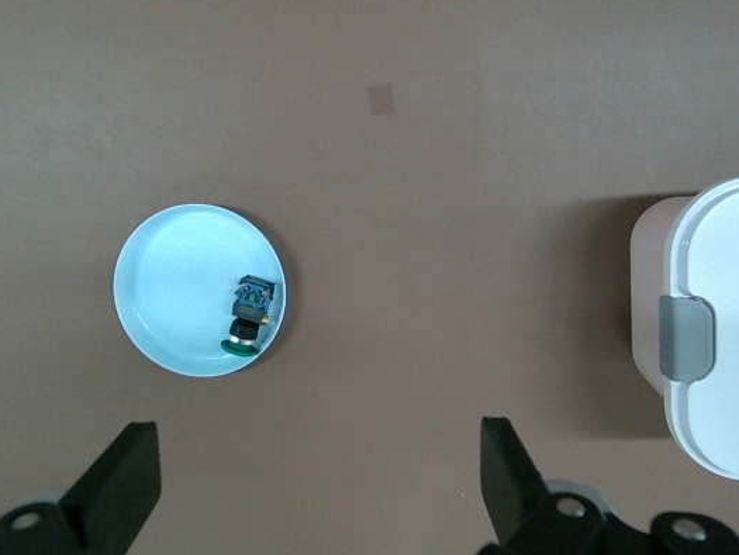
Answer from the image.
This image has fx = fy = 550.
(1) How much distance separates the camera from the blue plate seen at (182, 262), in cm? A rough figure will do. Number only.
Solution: 59
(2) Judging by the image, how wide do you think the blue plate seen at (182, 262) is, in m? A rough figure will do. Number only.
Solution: 0.18
